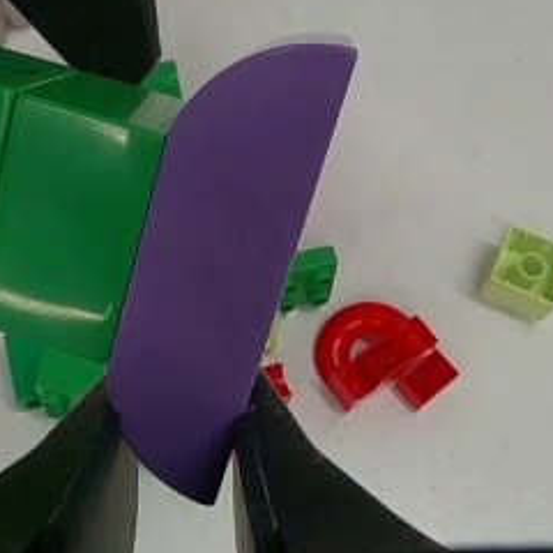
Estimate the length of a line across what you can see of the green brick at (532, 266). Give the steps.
Real size ≈ 3.8 cm
Edge pixels: (512, 311), (545, 237)
Size in the image = √((545 − 512)² + (311 − 237)²) = 81 px
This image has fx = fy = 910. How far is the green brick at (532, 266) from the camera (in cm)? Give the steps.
Distance from the camera = focal length × real size ÷ size in the image = 910 × 3.8 ÷ 81 = 42.7 cm
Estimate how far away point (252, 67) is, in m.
0.110
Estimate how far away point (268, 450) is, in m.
0.105
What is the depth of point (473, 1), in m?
0.502
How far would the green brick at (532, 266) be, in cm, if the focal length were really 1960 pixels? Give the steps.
Distance from the camera = focal length × real size ÷ size in the image = 1960 × 3.8 ÷ 81 = 92.0 cm
